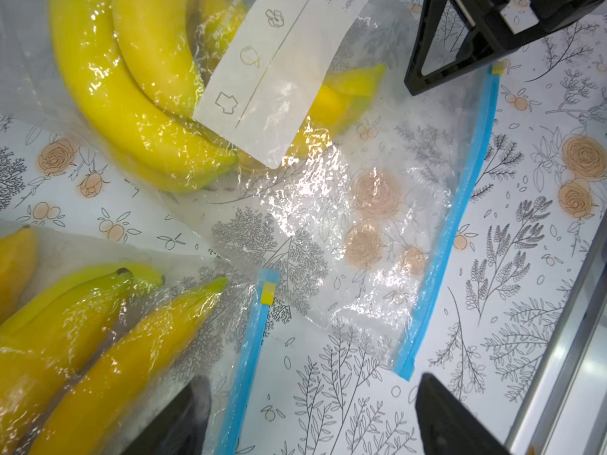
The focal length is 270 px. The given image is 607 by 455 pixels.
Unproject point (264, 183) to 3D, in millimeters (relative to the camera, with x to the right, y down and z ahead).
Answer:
(-31, -32, 218)

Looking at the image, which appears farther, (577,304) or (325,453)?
(577,304)

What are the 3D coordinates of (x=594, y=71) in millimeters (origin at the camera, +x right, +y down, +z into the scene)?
(270, -136, 251)

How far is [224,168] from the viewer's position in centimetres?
17.9

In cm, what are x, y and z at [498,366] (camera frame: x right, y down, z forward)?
(13.2, 8.8, 18.1)

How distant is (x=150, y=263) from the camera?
0.200 metres

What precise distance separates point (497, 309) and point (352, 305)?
4.07 inches

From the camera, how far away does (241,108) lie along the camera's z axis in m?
0.158

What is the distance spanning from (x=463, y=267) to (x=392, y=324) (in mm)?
67

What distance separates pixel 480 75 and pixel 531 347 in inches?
8.46

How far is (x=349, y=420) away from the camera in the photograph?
0.172m

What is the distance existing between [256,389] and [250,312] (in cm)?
4.5

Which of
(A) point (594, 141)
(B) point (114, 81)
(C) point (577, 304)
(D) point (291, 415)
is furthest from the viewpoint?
(A) point (594, 141)

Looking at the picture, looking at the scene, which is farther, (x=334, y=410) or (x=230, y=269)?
(x=230, y=269)

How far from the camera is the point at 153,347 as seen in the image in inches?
6.10

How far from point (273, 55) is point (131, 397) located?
0.197 m

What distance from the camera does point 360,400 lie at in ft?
0.576

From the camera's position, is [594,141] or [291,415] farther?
[594,141]

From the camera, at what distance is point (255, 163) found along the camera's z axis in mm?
182

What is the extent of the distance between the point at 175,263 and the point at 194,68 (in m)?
0.120

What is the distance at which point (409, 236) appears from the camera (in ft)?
0.677

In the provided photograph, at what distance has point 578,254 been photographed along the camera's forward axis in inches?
7.99

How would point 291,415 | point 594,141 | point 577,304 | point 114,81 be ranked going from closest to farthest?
point 114,81 < point 291,415 < point 577,304 < point 594,141
